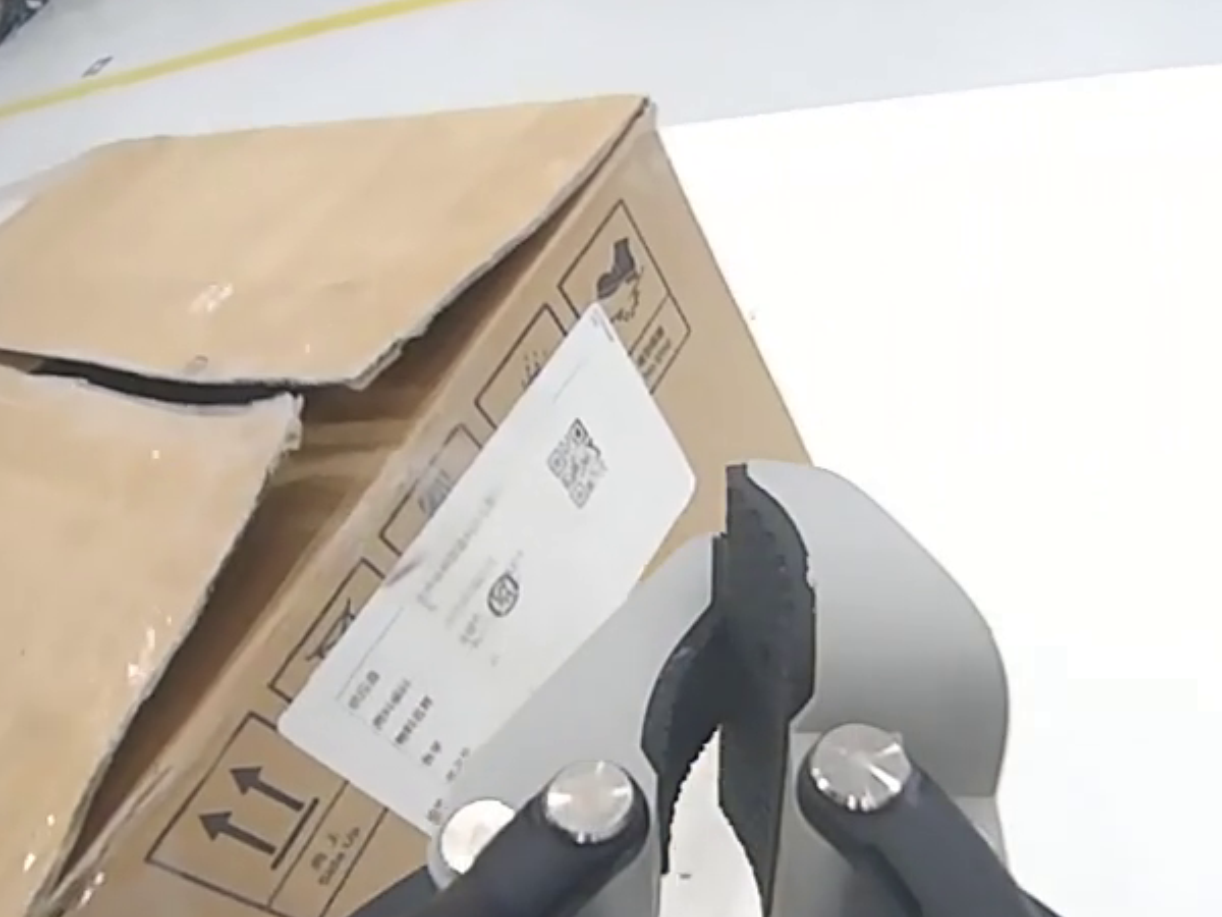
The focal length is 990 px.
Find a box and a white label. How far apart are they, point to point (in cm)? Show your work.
Box: pixel (41, 526), depth ≈ 22.3 cm
White label: pixel (508, 567), depth ≈ 24.6 cm
Offset across the image ≈ 10.4 cm
Depth offset = 24.6 - 22.3 = 2.3 cm
Straight-line distance = sqrt(offset across the image^2 + depth offset^2) = sqrt(10.4^2 + 2.3^2) = 10.7 cm
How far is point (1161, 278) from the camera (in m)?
0.372
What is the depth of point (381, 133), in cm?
29.9
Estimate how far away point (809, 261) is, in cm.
45.4
